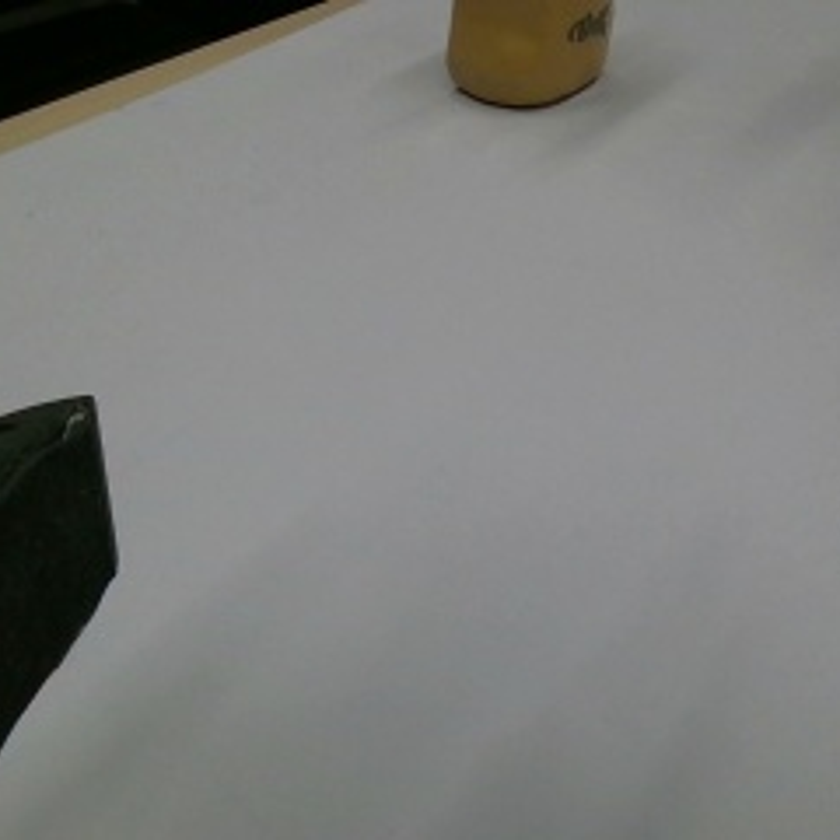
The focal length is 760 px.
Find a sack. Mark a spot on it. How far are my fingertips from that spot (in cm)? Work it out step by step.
Where the fingertips would meet: at (495, 470), depth ≈ 11.4 cm
Sack: at (530, 43), depth ≈ 34.5 cm
Forward = object depth - fingertip depth = 34.5 - 11.4 = 23.1 cm
Right of the fingertips ≈ 3.6 cm
Down from the fingertips ≈ -17.9 cm
Distance = √(forward² + right² + down²) = √(23.1² + 3.6² + (-17.9)²) = 29.4 cm
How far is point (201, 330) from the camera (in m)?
0.25
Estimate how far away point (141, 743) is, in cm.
14.8
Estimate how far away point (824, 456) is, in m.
0.20
